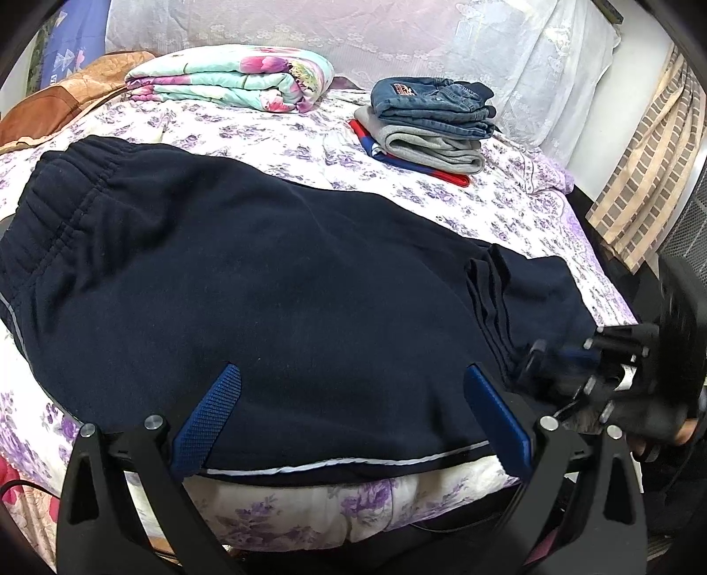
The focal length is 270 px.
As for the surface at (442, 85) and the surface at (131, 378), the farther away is the surface at (442, 85).
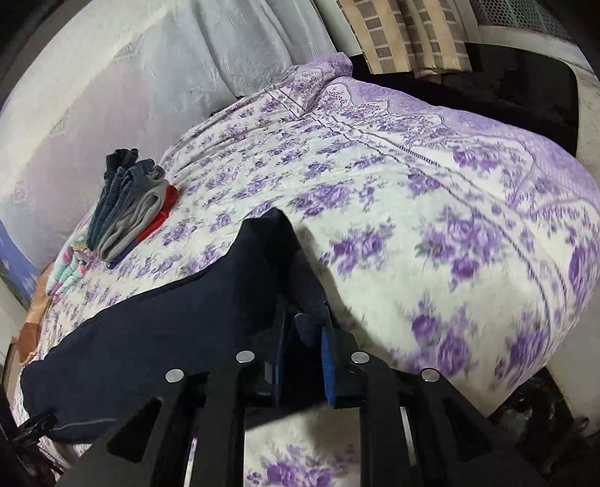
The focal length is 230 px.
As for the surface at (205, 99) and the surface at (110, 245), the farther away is the surface at (205, 99).
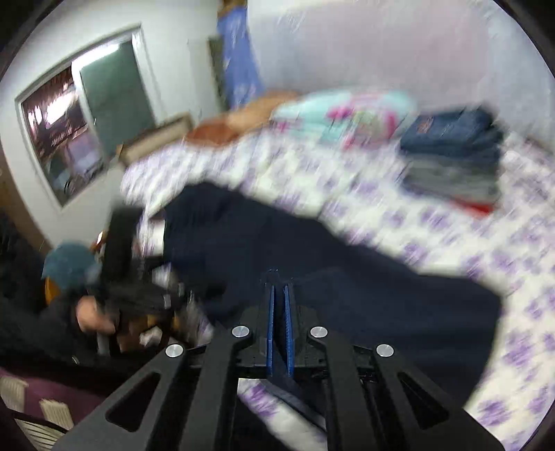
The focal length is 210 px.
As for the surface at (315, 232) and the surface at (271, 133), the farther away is the surface at (271, 133).
